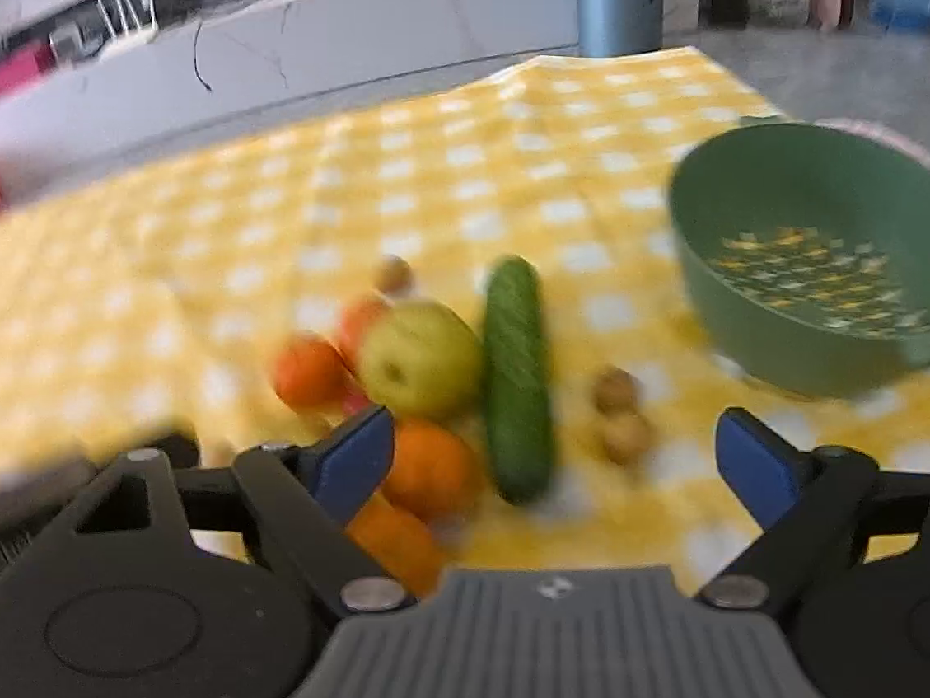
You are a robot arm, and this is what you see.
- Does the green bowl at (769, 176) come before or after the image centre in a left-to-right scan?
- After.
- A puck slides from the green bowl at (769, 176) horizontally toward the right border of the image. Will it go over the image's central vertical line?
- No.
